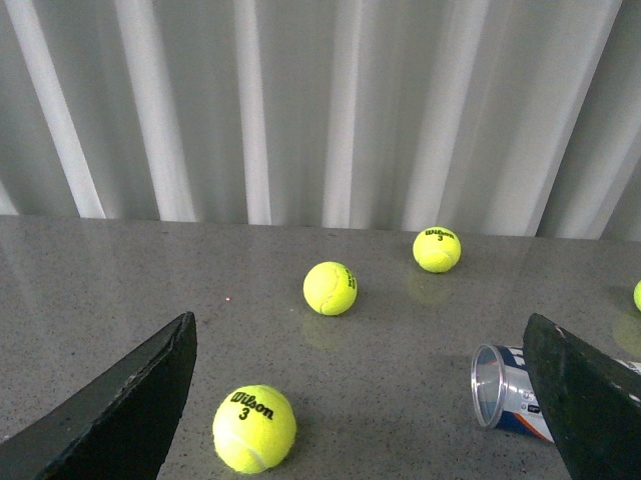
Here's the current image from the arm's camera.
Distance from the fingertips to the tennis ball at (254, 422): two hundred forty-six millimetres.
